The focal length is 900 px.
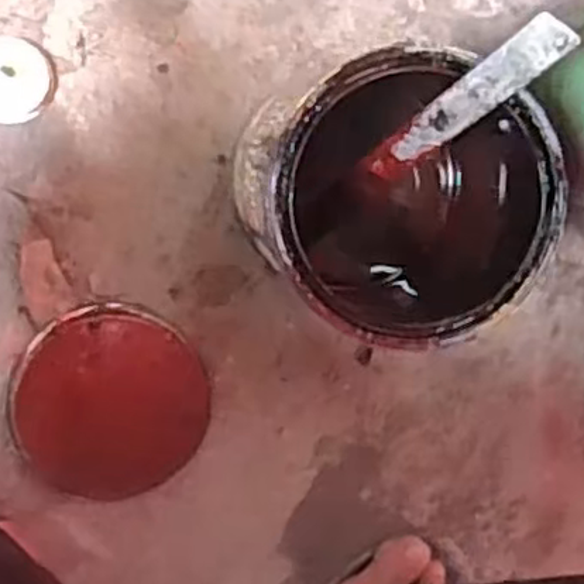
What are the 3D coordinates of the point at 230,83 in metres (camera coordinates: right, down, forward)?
(-0.046, -0.154, 0.650)

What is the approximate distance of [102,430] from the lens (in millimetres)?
655

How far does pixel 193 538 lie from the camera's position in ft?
2.29

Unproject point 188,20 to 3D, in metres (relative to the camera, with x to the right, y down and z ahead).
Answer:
(-0.075, -0.198, 0.632)

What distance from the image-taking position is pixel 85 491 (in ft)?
2.20

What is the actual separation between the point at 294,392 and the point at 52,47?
312 millimetres

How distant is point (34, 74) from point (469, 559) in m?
0.49

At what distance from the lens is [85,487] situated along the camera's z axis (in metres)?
0.67

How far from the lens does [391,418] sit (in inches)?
28.14

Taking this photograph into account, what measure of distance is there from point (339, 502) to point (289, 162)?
33.9cm

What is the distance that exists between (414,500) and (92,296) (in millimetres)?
296

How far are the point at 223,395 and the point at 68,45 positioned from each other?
0.927 ft

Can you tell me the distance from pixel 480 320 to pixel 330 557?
0.30 meters

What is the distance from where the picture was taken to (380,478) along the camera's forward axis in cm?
72.6

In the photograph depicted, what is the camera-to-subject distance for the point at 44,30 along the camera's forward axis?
614 millimetres

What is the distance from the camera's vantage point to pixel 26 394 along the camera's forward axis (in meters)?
0.64

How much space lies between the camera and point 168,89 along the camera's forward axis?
0.64m

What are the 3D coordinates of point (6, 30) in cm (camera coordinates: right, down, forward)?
(-20.3, -18.5, 61.0)
